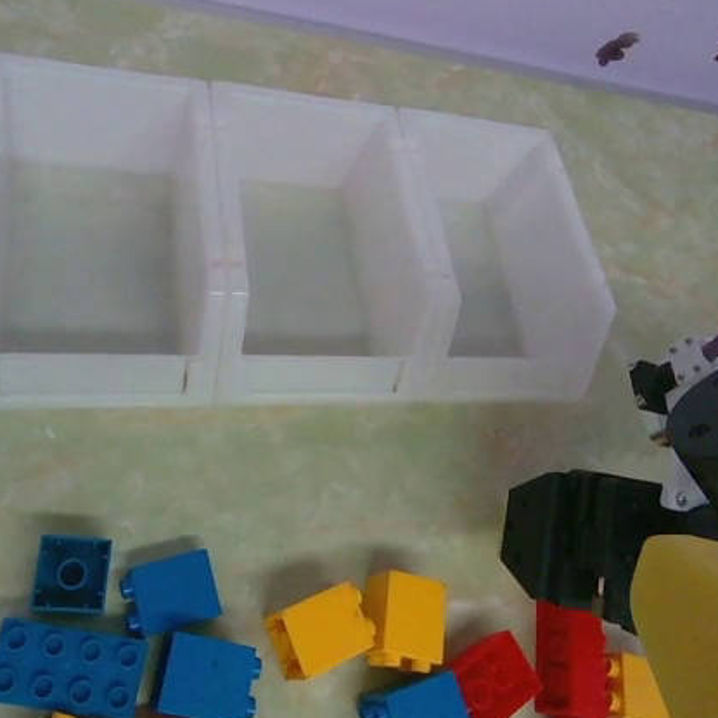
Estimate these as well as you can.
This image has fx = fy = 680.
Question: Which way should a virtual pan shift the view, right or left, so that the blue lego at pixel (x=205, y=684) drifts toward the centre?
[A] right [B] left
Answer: B

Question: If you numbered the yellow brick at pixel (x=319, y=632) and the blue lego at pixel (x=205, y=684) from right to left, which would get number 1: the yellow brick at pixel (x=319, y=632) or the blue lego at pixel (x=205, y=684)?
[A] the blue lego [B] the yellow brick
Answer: B

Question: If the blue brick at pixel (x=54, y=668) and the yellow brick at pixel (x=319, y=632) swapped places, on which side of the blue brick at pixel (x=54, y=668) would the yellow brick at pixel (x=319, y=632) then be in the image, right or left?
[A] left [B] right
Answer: A

